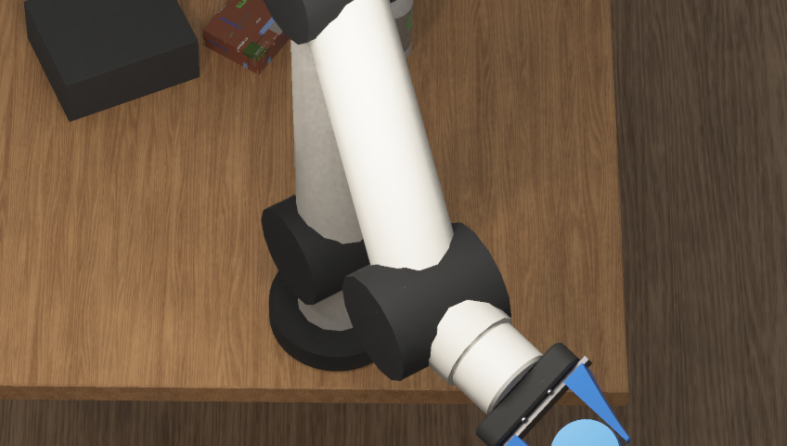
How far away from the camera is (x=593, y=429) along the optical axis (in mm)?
2977

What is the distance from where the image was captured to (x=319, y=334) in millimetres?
3505

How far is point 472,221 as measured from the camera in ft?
11.91

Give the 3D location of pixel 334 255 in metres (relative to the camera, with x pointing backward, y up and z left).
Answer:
(-3.379, -0.032, 0.058)

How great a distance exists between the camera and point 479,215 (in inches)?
143.16

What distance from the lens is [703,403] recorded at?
4.41 metres

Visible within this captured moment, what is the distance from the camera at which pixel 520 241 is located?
11.871ft

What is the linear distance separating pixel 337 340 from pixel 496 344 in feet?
1.49

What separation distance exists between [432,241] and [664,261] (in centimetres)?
148.2

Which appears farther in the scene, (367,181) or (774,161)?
(774,161)

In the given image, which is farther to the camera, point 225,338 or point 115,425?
point 115,425

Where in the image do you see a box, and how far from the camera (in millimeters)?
(245,34), 3731 millimeters

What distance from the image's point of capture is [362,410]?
4.40m

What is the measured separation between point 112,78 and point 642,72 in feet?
4.05

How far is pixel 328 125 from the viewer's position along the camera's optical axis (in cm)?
323.1

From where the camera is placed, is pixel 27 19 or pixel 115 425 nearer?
pixel 27 19

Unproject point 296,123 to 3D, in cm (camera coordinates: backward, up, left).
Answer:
(-326.5, 9.5, 9.2)

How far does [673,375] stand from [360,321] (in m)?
1.36
